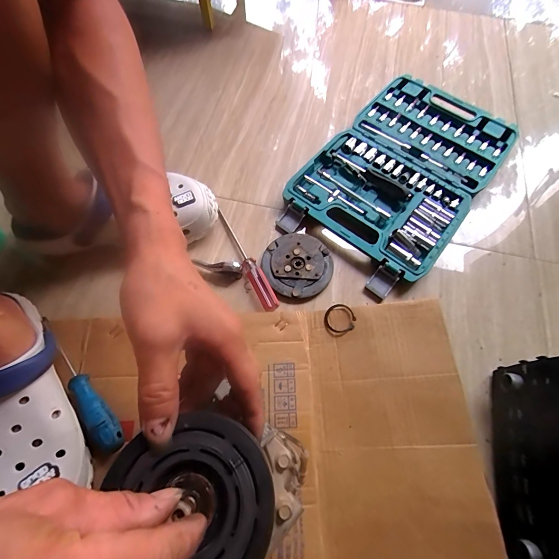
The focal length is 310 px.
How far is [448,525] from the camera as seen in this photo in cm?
30.7

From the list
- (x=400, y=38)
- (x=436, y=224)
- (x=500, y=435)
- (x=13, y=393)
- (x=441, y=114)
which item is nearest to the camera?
(x=13, y=393)

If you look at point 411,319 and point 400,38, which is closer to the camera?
point 411,319

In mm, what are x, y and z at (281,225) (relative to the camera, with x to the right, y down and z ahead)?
(2, -82, 471)

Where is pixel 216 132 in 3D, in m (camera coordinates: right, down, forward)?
(-0.112, -0.260, 0.552)

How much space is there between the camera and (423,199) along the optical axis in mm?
465

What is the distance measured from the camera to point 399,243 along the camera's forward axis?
1.440 feet

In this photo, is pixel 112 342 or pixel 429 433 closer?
pixel 429 433

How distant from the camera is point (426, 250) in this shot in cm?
44.0

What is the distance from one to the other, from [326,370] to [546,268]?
37.7 centimetres

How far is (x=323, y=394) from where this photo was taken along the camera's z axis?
0.382m

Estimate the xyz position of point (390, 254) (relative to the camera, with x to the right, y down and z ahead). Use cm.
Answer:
(15.4, -3.6, 43.1)

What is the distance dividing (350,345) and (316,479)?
153 mm

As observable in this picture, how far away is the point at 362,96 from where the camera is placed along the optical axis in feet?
1.895

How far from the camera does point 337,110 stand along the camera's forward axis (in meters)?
0.576

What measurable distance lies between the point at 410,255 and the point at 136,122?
1.178 feet

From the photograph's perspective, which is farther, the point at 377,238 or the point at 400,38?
the point at 400,38

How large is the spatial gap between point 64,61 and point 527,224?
0.593 meters

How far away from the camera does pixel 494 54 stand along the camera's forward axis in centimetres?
59.8

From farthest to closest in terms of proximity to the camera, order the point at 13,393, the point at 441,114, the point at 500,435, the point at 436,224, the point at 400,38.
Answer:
1. the point at 400,38
2. the point at 441,114
3. the point at 436,224
4. the point at 500,435
5. the point at 13,393

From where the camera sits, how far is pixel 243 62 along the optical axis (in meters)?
0.620

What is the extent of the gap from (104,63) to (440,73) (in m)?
0.619

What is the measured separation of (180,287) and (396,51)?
697 mm
